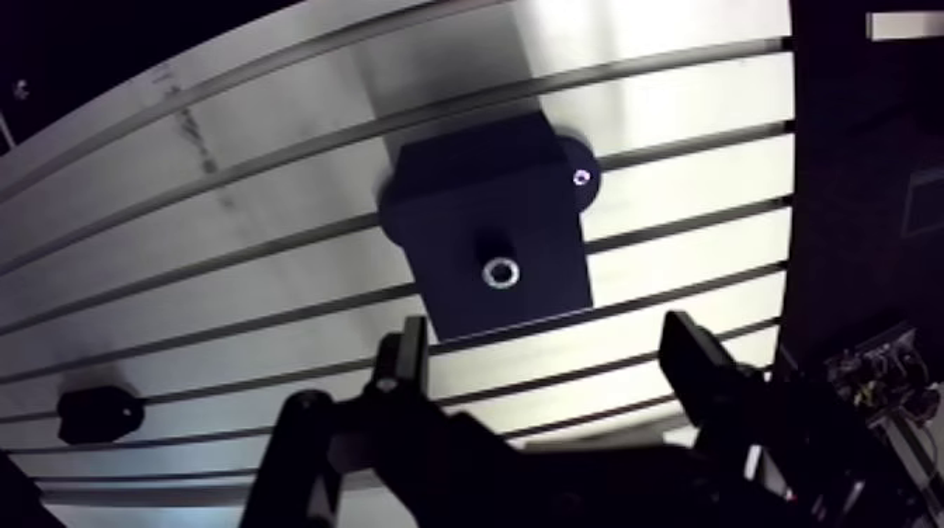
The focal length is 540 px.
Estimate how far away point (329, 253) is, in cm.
30.6
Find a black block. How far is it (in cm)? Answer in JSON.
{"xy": [464, 198], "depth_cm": 21.1}
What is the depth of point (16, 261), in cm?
31.0
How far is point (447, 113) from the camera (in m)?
0.264
